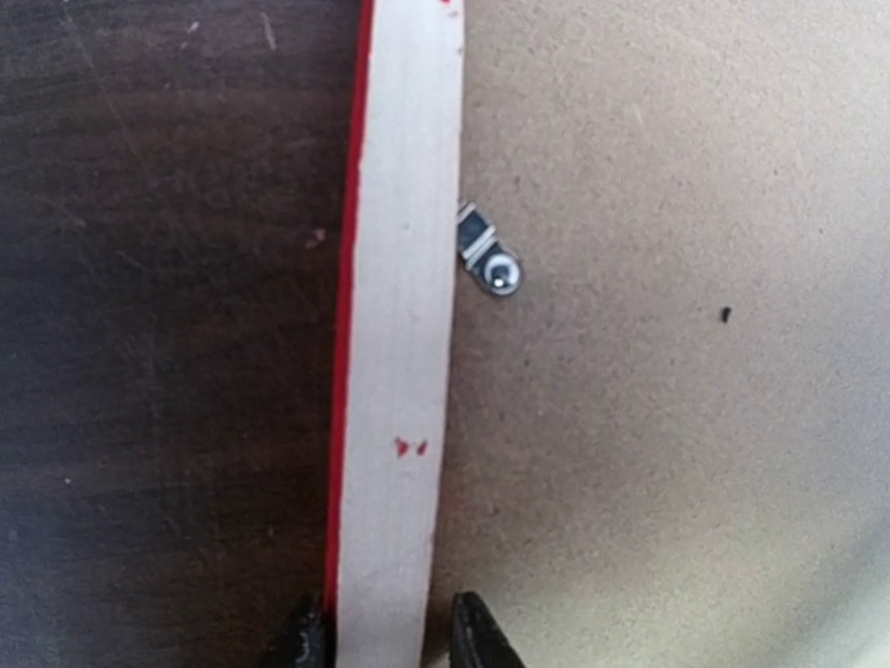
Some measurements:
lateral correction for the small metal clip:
right
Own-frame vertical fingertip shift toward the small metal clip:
up
